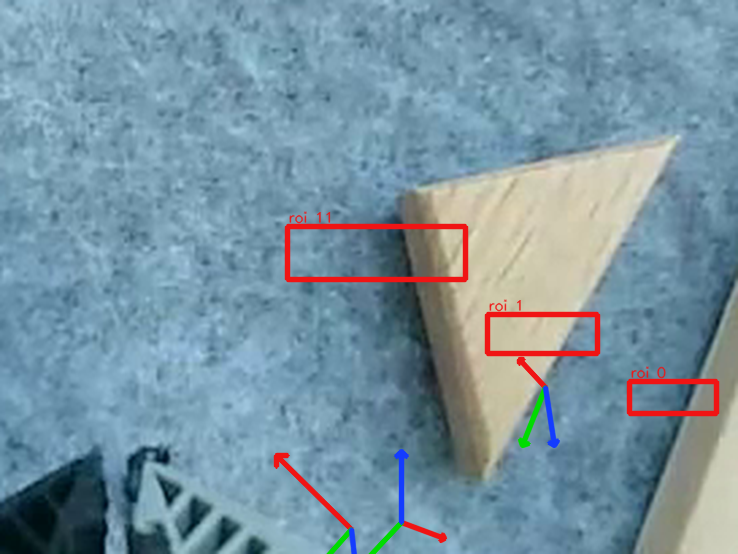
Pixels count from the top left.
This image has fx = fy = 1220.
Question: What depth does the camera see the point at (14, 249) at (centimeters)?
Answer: 13.3 cm

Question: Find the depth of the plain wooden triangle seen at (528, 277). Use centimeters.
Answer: 14.4 cm

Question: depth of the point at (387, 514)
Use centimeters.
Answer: 14.4 cm

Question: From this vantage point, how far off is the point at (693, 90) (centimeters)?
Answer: 16.5 cm

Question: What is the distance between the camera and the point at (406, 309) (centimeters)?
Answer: 14.8 cm

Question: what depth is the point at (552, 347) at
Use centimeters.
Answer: 14.5 cm

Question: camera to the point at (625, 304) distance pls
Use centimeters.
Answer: 15.9 cm

